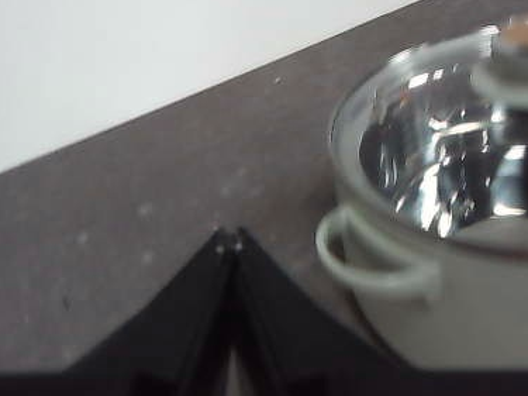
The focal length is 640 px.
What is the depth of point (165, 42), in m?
0.781
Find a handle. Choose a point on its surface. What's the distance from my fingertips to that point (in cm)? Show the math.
Where the fingertips would meet: pixel (229, 249), depth ~ 13.3 cm
Handle: pixel (418, 278), depth ~ 31.8 cm
Ahead = object depth - fingertip depth = 31.8 - 13.3 = 18.5 cm
Right of the fingertips ~ 9.4 cm
Down from the fingertips ~ 5.1 cm
Distance = sqrt(ahead**2 + right**2 + down**2) = sqrt(18.5**2 + 9.4**2 + 5.1**2) = 21.4 cm
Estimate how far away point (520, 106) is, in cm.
33.6
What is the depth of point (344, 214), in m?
0.367
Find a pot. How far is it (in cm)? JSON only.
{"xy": [487, 257], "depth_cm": 29.5}
